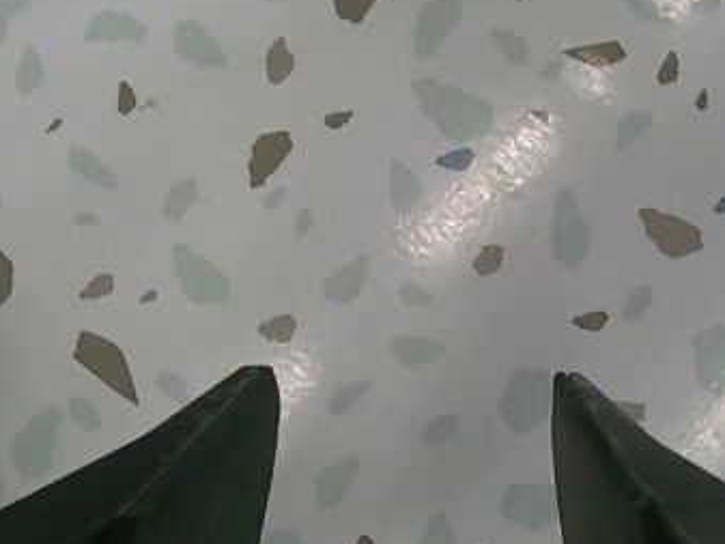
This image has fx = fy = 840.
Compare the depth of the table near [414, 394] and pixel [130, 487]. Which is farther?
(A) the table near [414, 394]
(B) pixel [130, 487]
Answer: (A)
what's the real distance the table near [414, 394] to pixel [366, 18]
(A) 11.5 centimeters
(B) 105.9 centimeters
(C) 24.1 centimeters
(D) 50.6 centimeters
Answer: (A)
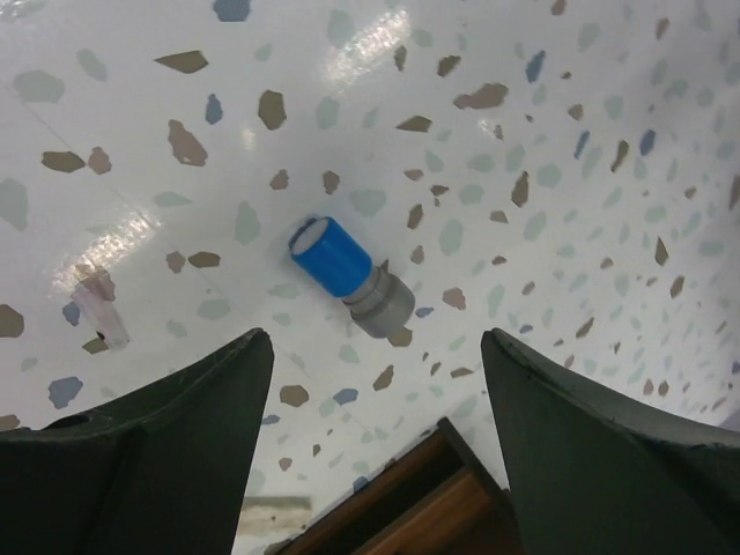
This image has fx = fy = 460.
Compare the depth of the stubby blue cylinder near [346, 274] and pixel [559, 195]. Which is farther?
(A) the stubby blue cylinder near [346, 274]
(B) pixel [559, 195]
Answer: (B)
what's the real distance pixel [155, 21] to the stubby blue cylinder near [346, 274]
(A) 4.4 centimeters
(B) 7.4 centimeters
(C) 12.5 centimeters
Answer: (C)
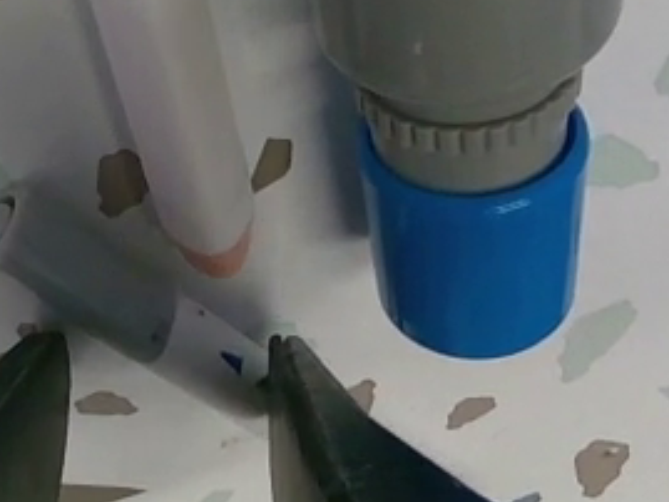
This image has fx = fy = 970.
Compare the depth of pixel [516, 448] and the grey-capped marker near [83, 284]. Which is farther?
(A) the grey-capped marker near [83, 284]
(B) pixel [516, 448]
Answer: (B)
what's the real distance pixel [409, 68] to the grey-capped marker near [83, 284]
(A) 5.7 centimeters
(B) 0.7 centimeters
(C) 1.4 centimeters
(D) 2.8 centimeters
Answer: (A)
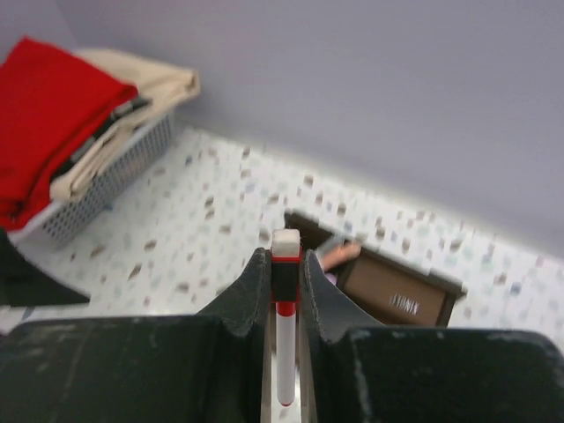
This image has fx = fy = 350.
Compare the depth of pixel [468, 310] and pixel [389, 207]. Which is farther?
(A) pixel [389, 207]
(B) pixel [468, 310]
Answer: (A)
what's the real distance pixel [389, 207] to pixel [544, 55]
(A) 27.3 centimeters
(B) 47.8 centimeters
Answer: (A)
